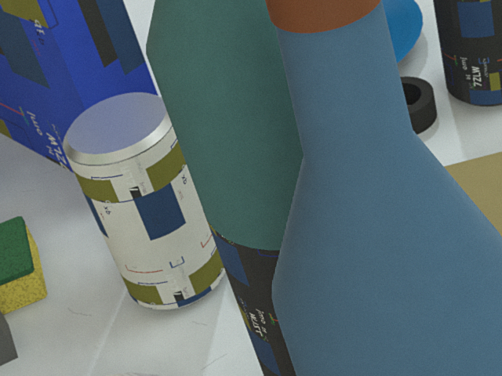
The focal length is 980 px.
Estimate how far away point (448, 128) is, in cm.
67.5
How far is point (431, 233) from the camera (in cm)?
27.8
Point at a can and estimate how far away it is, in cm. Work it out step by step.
Pixel: (144, 200)
Edge pixels: (104, 100), (180, 307)
Span in the image = √((180 - 104)² + (307 - 100)²) = 221 px
True span ≈ 13.2 cm
Depth = focal length · true span / span in the image = 980 · 13.2 / 221 = 58.5 cm
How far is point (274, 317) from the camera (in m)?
0.412
